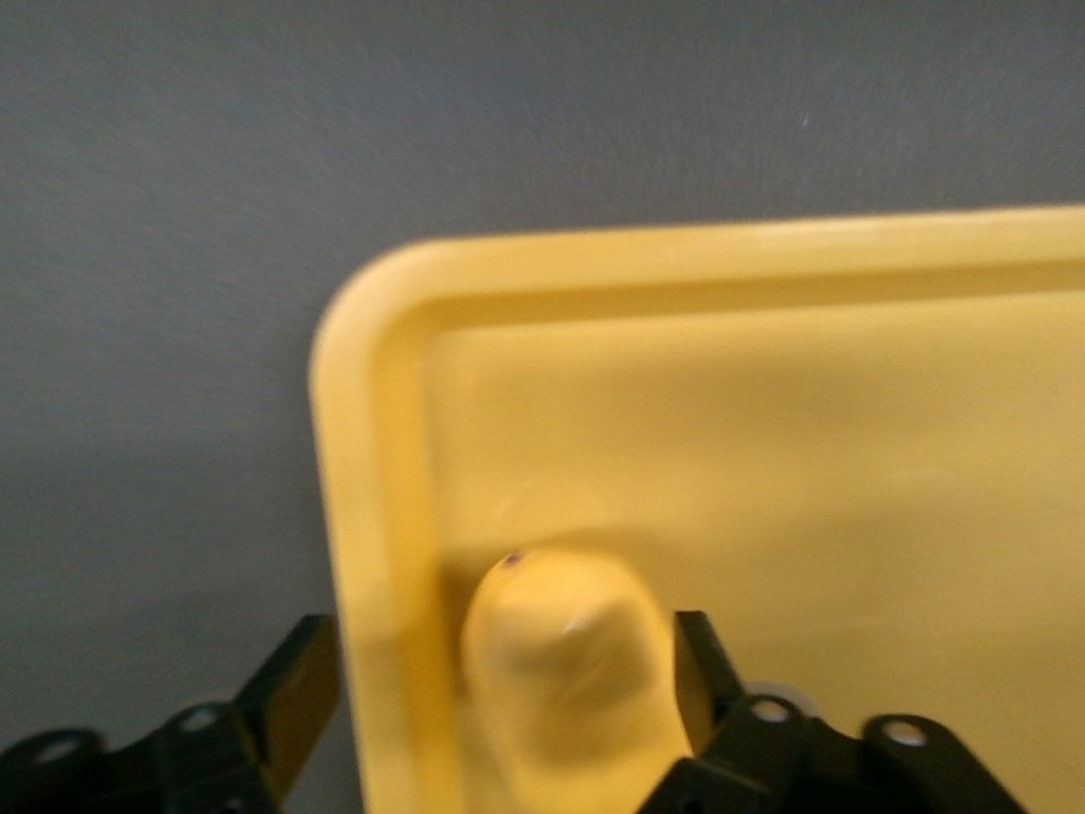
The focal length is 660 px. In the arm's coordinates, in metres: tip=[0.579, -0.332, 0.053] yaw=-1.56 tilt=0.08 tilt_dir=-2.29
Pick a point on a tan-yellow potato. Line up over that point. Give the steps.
Tan-yellow potato: at (568, 660)
Where the gripper would land: (506, 631)
Error right in the image ≈ 0.017 m
Error up in the image ≈ -0.007 m
Image right, in the arm's axes = (cos(yaw), sin(yaw)) = (cos(-1.56), sin(-1.56)) = (0.011, -1.000)
Image up, in the arm's axes = (-sin(yaw), cos(yaw)) = (1.000, 0.011)
Move = error right * image right + error up * image up = 0.017 * (0.011, -1.000) + (-0.007) * (1.000, 0.011) = (-0.007, -0.017) m
Goal = tip + move = (0.579, -0.332) + (-0.007, -0.017) = (0.572, -0.349) m
Length of the move = sqrt((-0.007)^2 + (-0.017)^2) = 0.018 m
Lined up before moving (within 0.02 m)? 0.018 < 0.02, so yes
